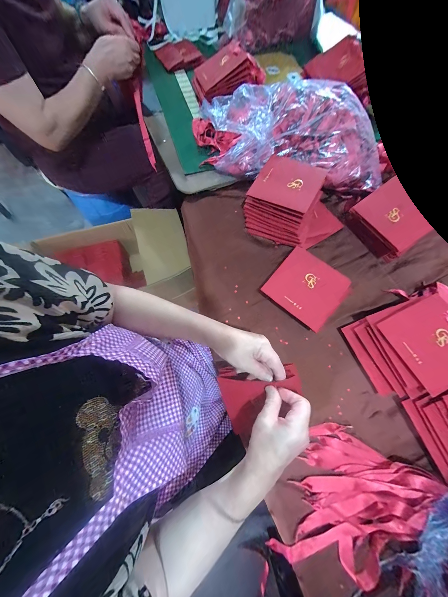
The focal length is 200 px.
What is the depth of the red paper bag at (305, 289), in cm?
43.0
